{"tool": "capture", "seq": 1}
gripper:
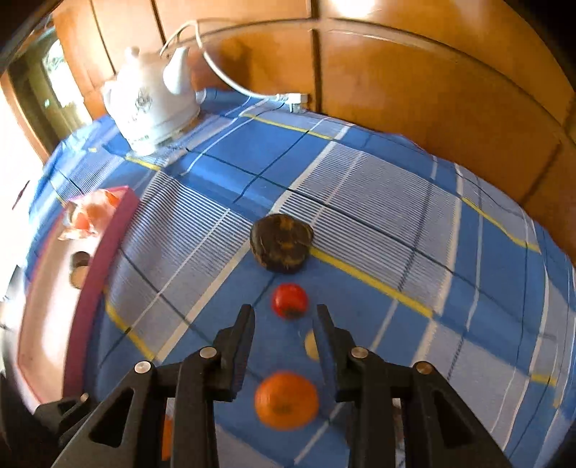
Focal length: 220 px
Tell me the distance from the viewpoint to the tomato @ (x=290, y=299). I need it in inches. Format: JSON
{"result_in": 5.8}

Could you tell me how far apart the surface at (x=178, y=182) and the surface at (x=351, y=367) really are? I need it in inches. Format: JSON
{"result_in": 10.0}

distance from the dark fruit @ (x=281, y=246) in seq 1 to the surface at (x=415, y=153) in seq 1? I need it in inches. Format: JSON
{"result_in": 9.1}

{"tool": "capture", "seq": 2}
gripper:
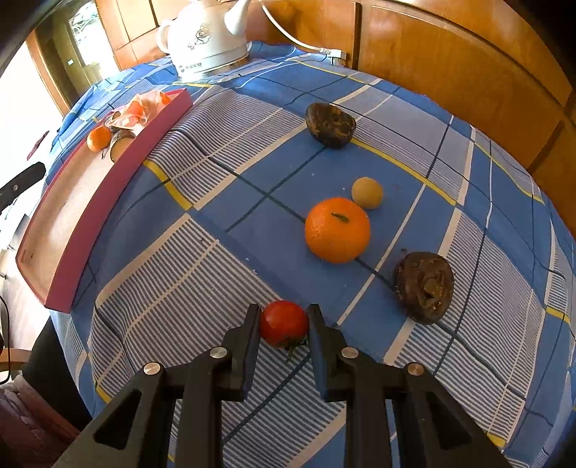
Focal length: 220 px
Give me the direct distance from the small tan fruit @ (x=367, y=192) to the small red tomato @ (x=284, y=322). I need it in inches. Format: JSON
{"result_in": 4.1}

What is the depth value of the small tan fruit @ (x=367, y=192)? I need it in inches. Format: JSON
{"result_in": 5.7}

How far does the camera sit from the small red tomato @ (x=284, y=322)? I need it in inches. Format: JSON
{"result_in": 4.1}

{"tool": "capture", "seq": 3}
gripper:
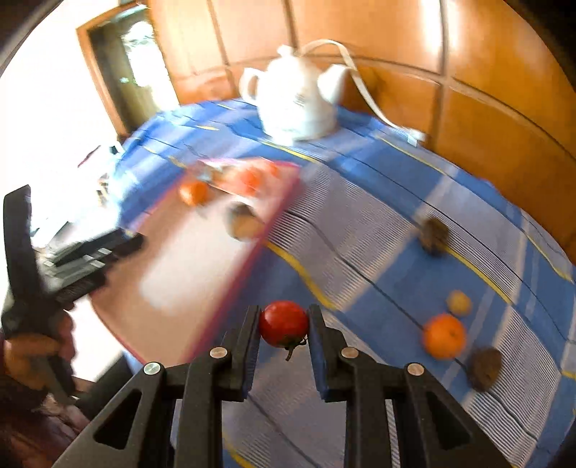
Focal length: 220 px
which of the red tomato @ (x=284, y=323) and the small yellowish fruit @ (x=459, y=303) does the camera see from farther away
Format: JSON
{"result": "small yellowish fruit"}

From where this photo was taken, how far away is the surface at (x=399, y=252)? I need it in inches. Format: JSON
{"result_in": 8.8}

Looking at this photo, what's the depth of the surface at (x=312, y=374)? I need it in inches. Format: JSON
{"result_in": 6.5}

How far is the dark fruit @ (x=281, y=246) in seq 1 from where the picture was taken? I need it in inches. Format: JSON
{"result_in": 6.5}

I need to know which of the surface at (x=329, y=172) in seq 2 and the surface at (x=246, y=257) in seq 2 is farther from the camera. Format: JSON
{"result": "surface at (x=329, y=172) in seq 2"}

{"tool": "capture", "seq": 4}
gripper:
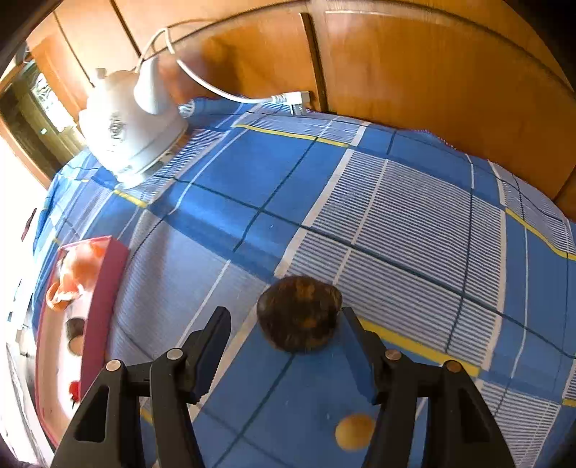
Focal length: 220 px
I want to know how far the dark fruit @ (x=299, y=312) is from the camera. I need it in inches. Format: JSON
{"result_in": 4.7}

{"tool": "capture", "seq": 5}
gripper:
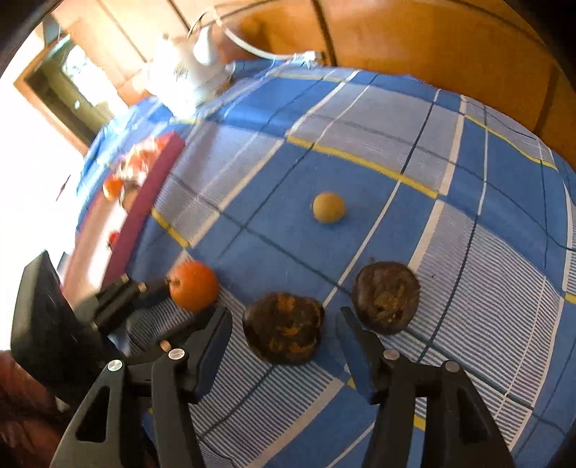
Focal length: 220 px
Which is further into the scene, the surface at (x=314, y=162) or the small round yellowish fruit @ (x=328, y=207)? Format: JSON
{"result": "surface at (x=314, y=162)"}

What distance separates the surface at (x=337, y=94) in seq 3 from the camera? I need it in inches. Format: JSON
{"result_in": 12.6}

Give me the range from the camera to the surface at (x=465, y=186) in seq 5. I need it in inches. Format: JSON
{"result_in": 5.5}

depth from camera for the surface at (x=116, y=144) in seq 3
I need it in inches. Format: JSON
{"result_in": 59.2}

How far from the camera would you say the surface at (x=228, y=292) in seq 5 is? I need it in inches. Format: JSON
{"result_in": 6.7}

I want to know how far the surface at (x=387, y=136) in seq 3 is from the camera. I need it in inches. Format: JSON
{"result_in": 14.7}

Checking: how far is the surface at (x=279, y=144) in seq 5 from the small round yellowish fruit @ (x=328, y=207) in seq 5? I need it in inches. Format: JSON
{"result_in": 4.5}

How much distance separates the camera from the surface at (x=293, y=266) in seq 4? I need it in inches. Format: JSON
{"result_in": 6.2}

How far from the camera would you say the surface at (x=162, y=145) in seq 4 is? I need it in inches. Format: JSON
{"result_in": 10.0}

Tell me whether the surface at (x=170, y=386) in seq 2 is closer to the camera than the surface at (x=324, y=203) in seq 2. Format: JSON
{"result": true}

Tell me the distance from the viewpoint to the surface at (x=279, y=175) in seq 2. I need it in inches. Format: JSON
{"result_in": 6.8}

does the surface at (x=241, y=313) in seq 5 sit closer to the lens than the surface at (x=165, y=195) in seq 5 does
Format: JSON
{"result": true}

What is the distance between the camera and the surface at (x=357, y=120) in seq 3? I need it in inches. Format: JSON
{"result_in": 16.8}

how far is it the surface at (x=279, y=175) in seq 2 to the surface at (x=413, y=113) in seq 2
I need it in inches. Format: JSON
{"result_in": 8.6}

